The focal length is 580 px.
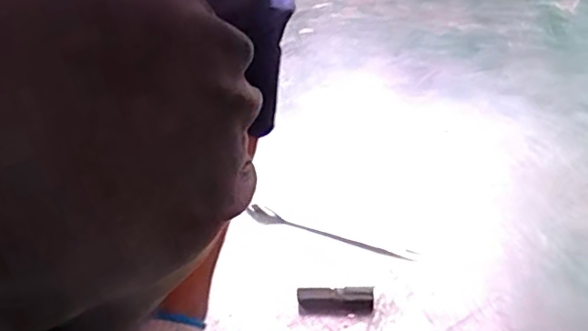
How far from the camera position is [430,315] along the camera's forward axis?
57.5cm

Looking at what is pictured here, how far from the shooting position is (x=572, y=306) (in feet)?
1.898

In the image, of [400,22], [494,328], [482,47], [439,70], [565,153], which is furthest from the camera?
[400,22]

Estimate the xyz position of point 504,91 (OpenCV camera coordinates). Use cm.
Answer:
(36.4, -12.8, 100.2)

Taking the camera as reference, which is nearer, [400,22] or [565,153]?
[565,153]

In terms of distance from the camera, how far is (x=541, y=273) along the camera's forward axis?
62.4 centimetres

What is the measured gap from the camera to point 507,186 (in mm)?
784

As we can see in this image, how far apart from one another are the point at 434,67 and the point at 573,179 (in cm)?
37.6

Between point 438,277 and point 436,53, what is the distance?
2.131 feet

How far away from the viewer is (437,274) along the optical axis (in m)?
0.621

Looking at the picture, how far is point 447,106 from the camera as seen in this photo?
0.964 metres

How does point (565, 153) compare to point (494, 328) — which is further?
point (565, 153)

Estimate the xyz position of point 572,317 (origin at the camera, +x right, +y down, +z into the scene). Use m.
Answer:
(0.272, 0.148, 0.564)

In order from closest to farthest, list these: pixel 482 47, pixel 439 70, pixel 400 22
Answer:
pixel 439 70
pixel 482 47
pixel 400 22

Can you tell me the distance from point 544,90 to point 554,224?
0.394 meters

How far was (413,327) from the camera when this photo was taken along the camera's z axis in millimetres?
565

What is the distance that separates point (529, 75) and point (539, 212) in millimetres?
414

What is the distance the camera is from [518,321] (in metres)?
0.567

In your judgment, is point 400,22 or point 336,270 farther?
point 400,22

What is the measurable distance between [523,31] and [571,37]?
0.094m

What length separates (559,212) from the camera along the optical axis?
2.319ft

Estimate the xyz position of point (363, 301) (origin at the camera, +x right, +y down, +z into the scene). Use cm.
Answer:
(7.1, 13.8, 58.9)

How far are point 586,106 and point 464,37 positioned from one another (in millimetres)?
363
